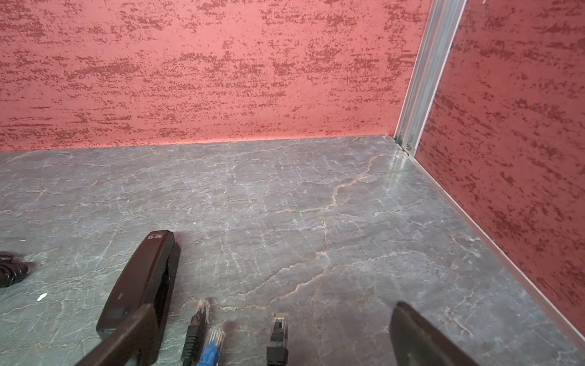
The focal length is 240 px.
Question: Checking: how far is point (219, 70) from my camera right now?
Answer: Somewhere near 15.6 in.

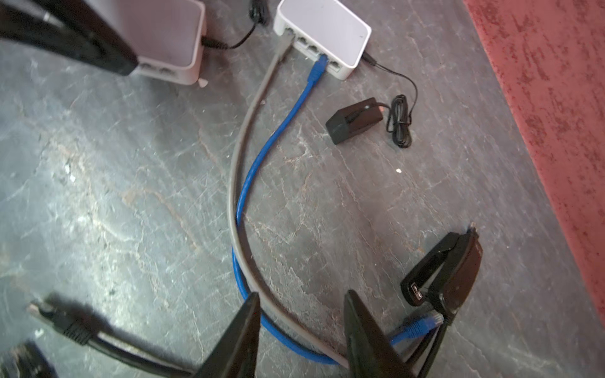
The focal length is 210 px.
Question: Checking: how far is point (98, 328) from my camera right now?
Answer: Somewhere near 6.1 in.

